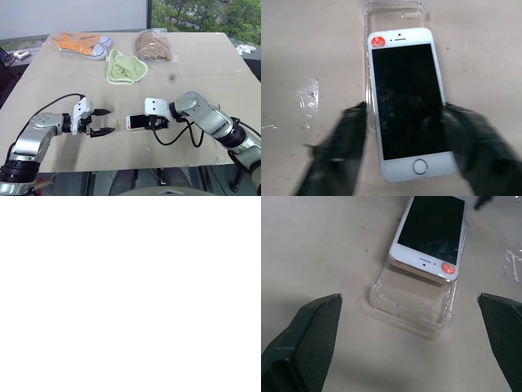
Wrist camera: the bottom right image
Depth-wise, which is further back, the case at column 412, row 302 or the point at column 449, row 373?
[a] the case at column 412, row 302
[b] the point at column 449, row 373
Answer: [a] the case at column 412, row 302
Distance, the case at column 412, row 302 to the point at column 317, row 207?
[a] 6.0cm
[b] 11.5cm
[c] 3.2cm
Answer: [b] 11.5cm
Find the distance between the point at column 460, row 213 and the camera.
[a] 12.9cm
[b] 18.4cm
[c] 37.3cm
[d] 26.2cm
Answer: [b] 18.4cm
From this vantage point, how far off is the point at column 317, row 207?
[a] 40.4cm
[b] 25.9cm
[c] 16.6cm
Answer: [c] 16.6cm
Which sits closer to the camera, the point at column 303, row 371 or the point at column 346, row 240, in this frame?
[a] the point at column 303, row 371
[b] the point at column 346, row 240
Answer: [a] the point at column 303, row 371
Distance, the point at column 303, row 371 to the point at column 438, row 198?
[a] 68.9cm
[b] 18.9cm
[c] 9.9cm
[d] 36.1cm
Answer: [b] 18.9cm
